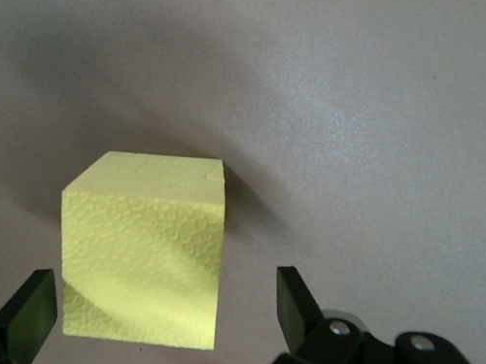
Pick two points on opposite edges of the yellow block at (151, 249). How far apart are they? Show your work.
Actual size ~ 5.6 cm
Opposite edges: (62, 243), (219, 255)
Size in pixels = sqrt((219 - 62)**2 + (255 - 243)**2) = 157 px
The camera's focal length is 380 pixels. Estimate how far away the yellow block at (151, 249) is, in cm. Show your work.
Distance from the camera = focal length * actual size / size in pixels = 380 * 5.6 / 157 = 13.6 cm
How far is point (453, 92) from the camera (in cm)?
17.9
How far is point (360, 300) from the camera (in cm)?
20.0
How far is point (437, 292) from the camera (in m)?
0.196
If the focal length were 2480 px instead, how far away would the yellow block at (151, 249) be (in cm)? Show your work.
Distance from the camera = focal length * actual size / size in pixels = 2480 * 5.6 / 157 = 88.5 cm
